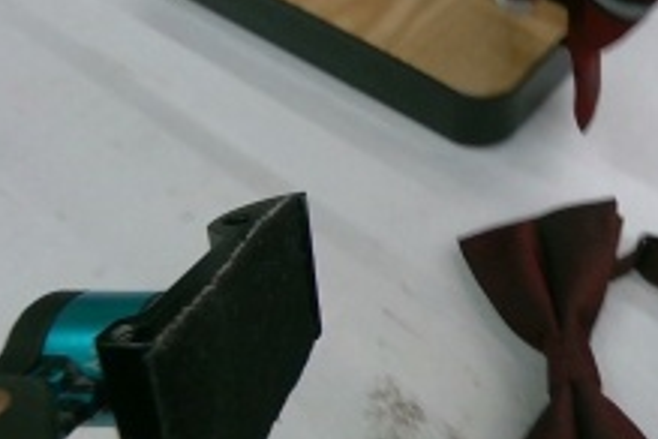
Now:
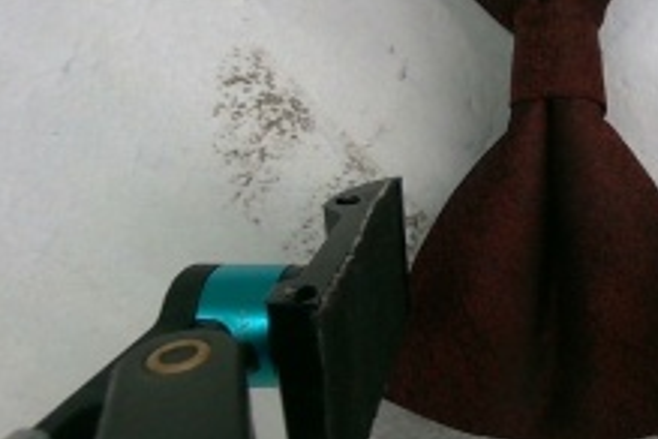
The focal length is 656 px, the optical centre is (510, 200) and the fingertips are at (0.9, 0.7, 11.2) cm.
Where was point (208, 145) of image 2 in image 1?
[363, 437]
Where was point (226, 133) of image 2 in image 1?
[374, 429]
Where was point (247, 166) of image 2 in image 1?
out of view
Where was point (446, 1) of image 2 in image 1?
[498, 337]
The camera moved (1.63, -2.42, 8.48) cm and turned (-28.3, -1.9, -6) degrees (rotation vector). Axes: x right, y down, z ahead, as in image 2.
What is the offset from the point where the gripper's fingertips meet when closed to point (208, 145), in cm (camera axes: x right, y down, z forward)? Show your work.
Same point in image 1: (363, 437)
Lens distortion: small
Without the rotation = (363, 437) rotated by (28.3, 1.9, 6) degrees = (386, 88)
Shift in x = 386 - 208 = 178 px
Pixels from centre = 386 - 510 = -124 px
Depth = (focal length * move right - pixels from centre * move ahead) / shift = (656 * 1.63 - (-124) * 8.48) / 178 = (1069.28 - (-1051.52)) / 178 = 2120.8 / 178 = 11.9 cm
Right of the camera = (x - centre x) * depth / focal length = (208 - 510) * 11.9 / 656 = -5.5 cm
Down from the camera = (y - centre y) * depth / focal length = (145 - 200) * 11.9 / 656 = -1.0 cm
From the fingertips = (right, down, depth) - fingertips = (-5.5, -1.0, 11.9) - (0.9, 0.7, 11.2) = (-6.4, -1.7, 0.7) cm
Between the fingers? no
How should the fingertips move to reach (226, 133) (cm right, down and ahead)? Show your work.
Same point in image 1: (374, 429)
Lens distortion: small
Without the rotation = (374, 429) rotated by (28.3, 1.9, 6) degrees = (396, 82)
Shift in x = 396 - 226 = 170 px
Pixels from centre = 396 - 510 = -114 px
Depth = (focal length * move right - pixels from centre * move ahead) / shift = (656 * 1.63 - (-114) * 8.48) / 170 = (1069.28 - (-966.72)) / 170 = 2036 / 170 = 12.0 cm
Right of the camera = (x - centre x) * depth / focal length = (226 - 510) * 12.0 / 656 = -5.2 cm
Down from the camera = (y - centre y) * depth / focal length = (133 - 200) * 12.0 / 656 = -1.2 cm
From the fingertips = (right, down, depth) - fingertips = (-5.2, -1.2, 12.0) - (0.9, 0.7, 11.2) = (-6.1, -1.9, 0.8) cm
Between the fingers? no
